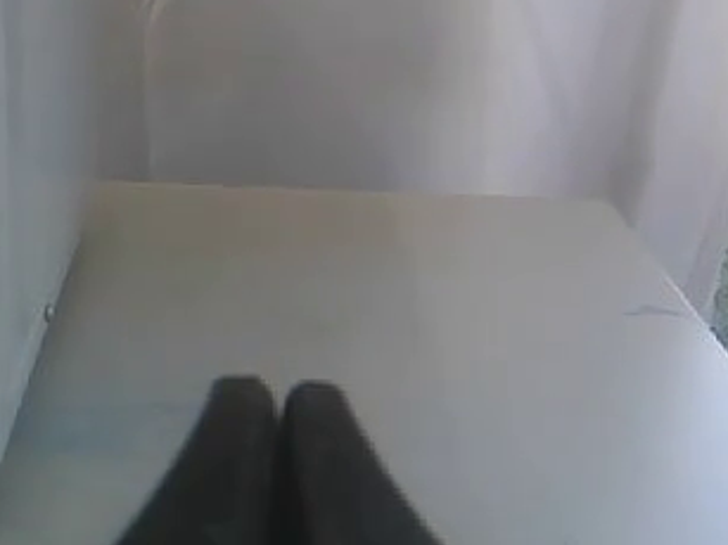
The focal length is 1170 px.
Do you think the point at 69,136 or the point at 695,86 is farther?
the point at 695,86

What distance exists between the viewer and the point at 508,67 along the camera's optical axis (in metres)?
0.786

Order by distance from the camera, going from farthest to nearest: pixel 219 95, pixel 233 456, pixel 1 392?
pixel 219 95
pixel 1 392
pixel 233 456

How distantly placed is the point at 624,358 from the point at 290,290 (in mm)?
178

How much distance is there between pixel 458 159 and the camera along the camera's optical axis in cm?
81.1

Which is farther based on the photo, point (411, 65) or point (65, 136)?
point (411, 65)

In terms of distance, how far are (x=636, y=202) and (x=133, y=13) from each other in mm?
373

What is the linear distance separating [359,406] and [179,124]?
0.315m

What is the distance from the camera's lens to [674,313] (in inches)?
25.81

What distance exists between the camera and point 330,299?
0.637 m

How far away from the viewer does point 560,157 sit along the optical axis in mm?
820

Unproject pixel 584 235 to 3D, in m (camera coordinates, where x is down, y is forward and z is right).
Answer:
(-0.024, 0.759, 0.140)

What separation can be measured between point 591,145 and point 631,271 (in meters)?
0.141

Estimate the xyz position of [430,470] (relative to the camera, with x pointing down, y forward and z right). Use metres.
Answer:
(0.080, 0.491, 0.027)

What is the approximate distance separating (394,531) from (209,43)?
0.695 meters

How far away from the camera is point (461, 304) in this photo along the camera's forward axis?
0.647 meters

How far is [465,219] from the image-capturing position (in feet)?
2.529

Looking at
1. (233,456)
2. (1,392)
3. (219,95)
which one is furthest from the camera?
(219,95)

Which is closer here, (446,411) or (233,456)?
(233,456)

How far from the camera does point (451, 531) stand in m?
0.455

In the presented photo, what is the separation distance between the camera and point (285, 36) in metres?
0.760

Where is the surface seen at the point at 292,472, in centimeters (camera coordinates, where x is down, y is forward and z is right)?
(1.6, 9.8, -0.6)

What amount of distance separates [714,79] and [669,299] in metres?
0.207
